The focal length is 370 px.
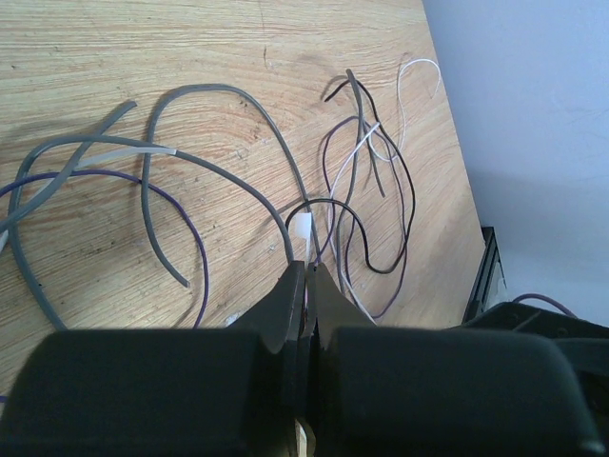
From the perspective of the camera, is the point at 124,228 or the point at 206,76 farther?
the point at 206,76

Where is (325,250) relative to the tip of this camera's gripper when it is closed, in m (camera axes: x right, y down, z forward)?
(0.022, -0.002, 0.126)

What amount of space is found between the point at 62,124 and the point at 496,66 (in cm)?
64.0

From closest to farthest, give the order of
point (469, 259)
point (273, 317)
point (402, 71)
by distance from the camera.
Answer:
1. point (273, 317)
2. point (402, 71)
3. point (469, 259)

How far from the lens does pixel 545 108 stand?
585mm

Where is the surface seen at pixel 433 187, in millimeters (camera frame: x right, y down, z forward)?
(166, -55, 480)

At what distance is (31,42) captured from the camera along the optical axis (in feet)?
0.458

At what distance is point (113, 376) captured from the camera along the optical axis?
3.2cm

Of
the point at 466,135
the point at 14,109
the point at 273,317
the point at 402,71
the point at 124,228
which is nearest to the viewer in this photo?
the point at 273,317

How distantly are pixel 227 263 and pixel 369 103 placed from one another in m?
0.239

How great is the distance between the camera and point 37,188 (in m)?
0.135

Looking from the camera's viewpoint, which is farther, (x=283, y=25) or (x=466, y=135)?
(x=466, y=135)

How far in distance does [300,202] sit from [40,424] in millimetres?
232

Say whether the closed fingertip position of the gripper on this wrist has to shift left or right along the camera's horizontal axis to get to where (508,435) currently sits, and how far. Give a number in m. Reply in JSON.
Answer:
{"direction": "right", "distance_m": 0.022}

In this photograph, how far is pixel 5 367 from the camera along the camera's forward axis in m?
0.122

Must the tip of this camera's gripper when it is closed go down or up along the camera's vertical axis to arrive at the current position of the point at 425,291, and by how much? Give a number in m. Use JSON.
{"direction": "down", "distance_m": 0.052}

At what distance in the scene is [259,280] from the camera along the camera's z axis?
0.719 feet

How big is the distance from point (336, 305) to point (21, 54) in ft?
0.481

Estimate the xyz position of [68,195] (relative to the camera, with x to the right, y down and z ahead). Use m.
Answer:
(-0.092, -0.013, 0.144)

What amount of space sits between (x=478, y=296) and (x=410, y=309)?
0.839ft

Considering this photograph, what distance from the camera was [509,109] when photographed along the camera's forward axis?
2.004 feet

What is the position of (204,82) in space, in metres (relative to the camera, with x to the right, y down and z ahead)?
(-0.055, -0.081, 0.203)

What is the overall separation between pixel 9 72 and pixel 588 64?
2.231 ft

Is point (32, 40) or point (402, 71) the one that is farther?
point (402, 71)

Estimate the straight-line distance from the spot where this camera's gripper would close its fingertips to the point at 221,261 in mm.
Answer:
62

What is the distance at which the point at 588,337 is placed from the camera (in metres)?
0.223

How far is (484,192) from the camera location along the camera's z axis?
0.696m
